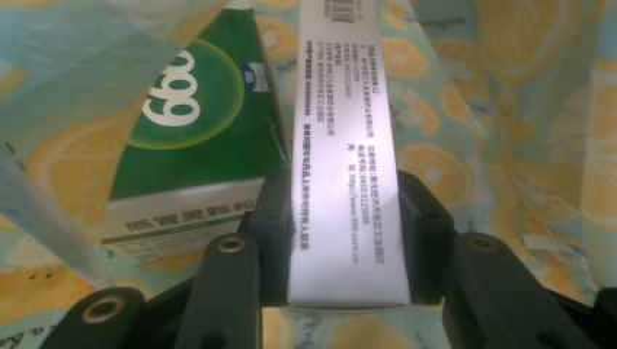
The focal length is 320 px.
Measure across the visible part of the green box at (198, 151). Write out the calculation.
Real size ≈ 9.9 cm
Opposite edges: (116, 252), (266, 70)
Size in pixels = √((266 − 116)² + (252 − 70)²) = 236 px
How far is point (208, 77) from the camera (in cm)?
12.4
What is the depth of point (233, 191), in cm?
11.2
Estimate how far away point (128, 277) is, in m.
0.153
